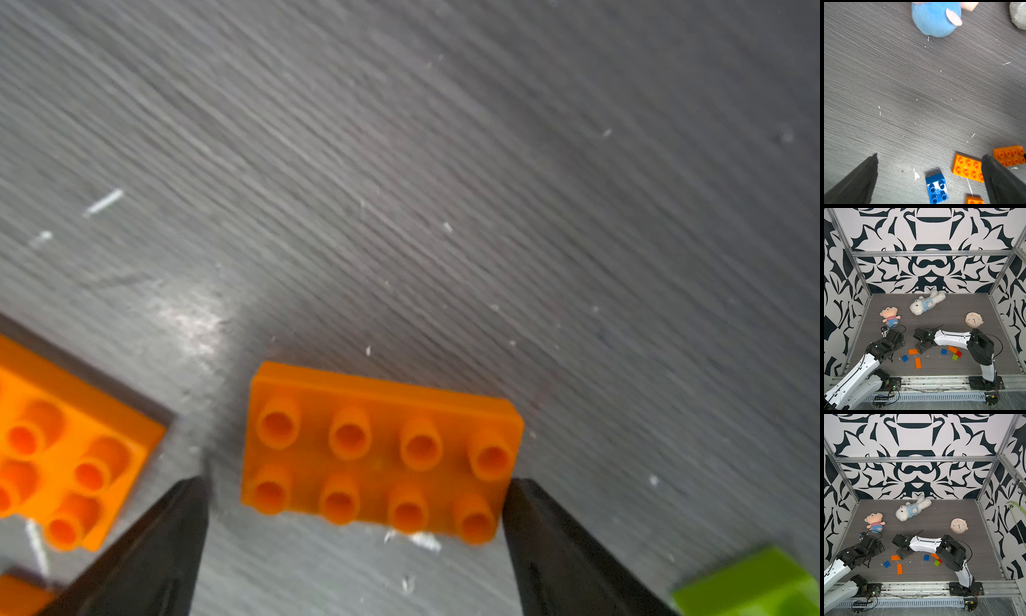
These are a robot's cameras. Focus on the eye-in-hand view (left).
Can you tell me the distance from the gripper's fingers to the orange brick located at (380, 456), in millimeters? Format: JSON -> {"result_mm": 20}
